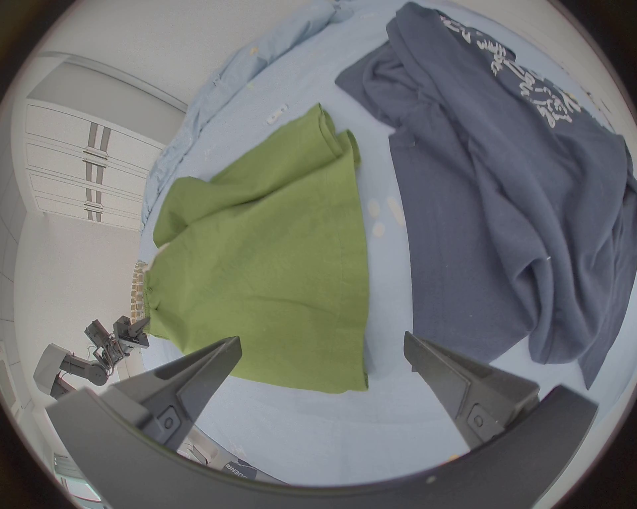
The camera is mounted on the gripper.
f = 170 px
1. I need to know which of the spot at (389, 380) and the spot at (279, 403) is farther from the camera.
The spot at (279, 403) is more distant.
2. What is the depth value of the spot at (287, 405)? A rough figure will do.
That's 147 millimeters.
3. How far off is the spot at (389, 380) from the spot at (293, 365)? A rough figure will do.
My estimate is 83 millimeters.
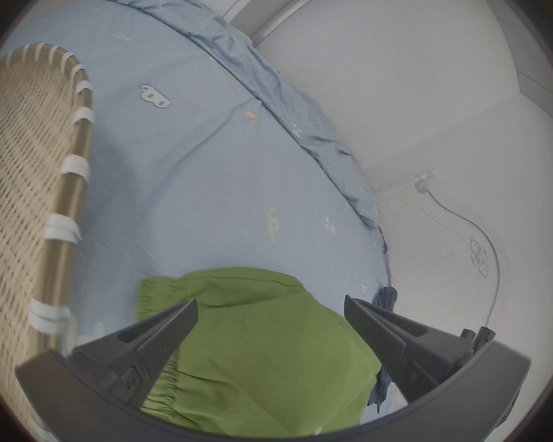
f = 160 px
4. I need to know which of the spot at (245, 127) and the spot at (148, 256) is farther from the camera.
The spot at (245, 127) is more distant.
5. What is the depth value of the spot at (267, 218)? A rough figure will do.
That's 217 millimeters.
6. How far off is the spot at (148, 256) from the spot at (267, 218)? A rough figure will do.
My estimate is 149 millimeters.
